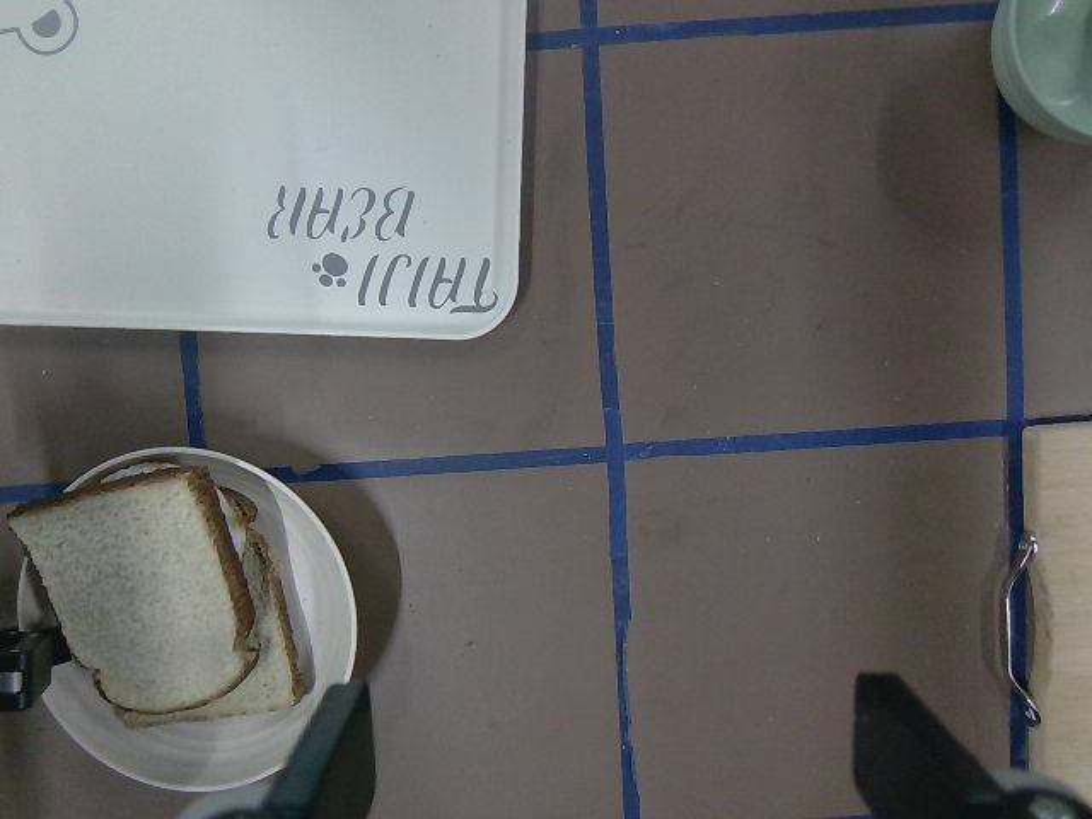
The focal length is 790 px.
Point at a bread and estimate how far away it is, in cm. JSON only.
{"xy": [133, 558], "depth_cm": 42.8}
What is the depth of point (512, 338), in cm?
46.2
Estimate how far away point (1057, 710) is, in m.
0.464
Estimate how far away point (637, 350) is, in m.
0.462
